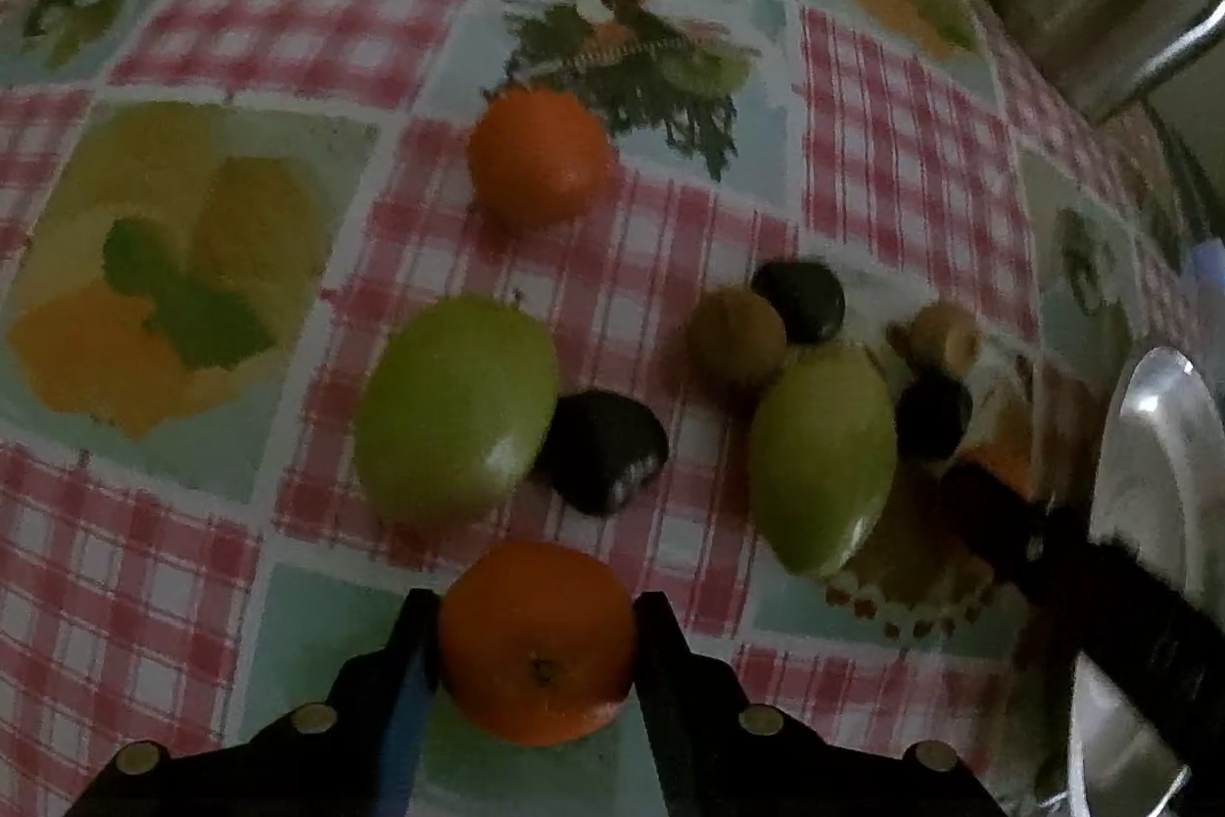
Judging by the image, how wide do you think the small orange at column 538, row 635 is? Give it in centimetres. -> Roughly 3.5 centimetres
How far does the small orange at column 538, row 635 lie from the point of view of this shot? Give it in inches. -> Roughly 3.9 inches
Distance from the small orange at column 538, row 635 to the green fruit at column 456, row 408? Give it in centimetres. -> Roughly 4.6 centimetres
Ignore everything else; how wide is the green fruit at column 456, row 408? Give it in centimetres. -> Roughly 3.8 centimetres
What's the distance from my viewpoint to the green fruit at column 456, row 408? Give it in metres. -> Roughly 0.117 metres
